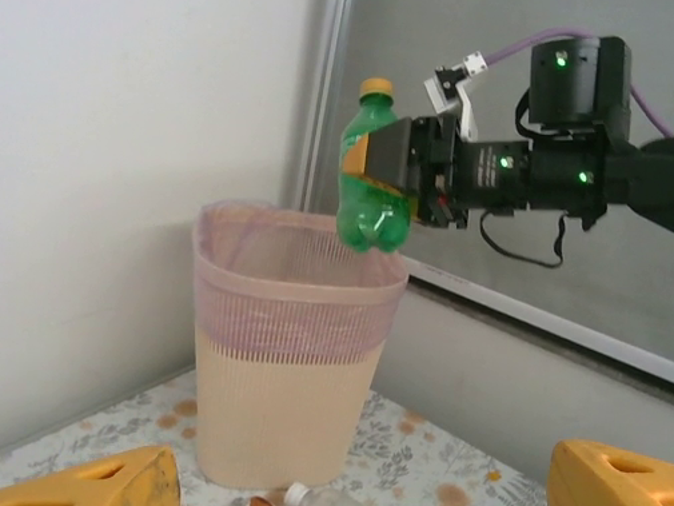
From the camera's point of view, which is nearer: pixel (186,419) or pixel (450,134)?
pixel (450,134)
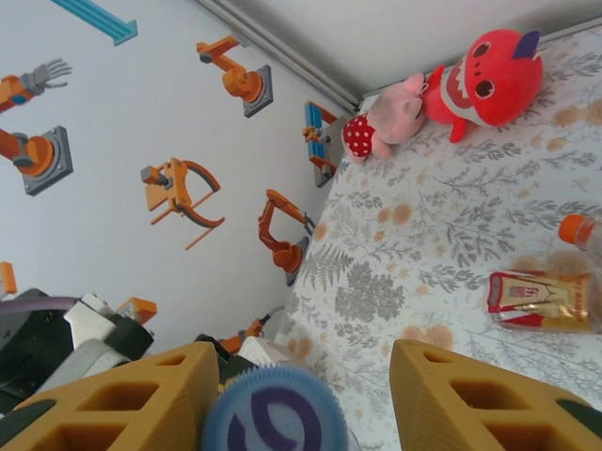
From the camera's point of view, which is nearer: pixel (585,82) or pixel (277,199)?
pixel (585,82)
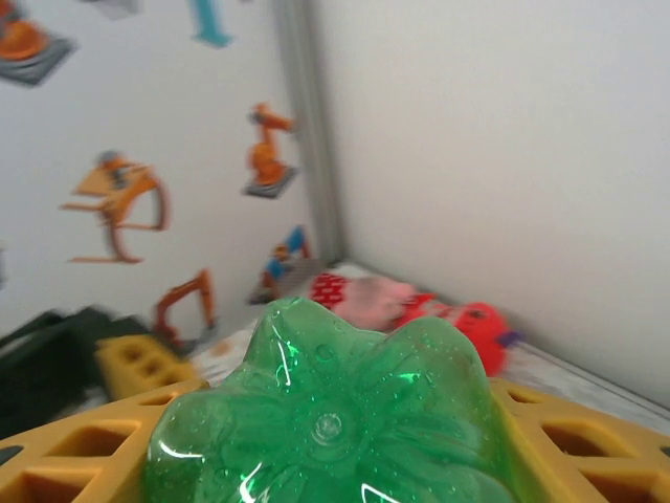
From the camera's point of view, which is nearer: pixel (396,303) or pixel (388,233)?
pixel (396,303)
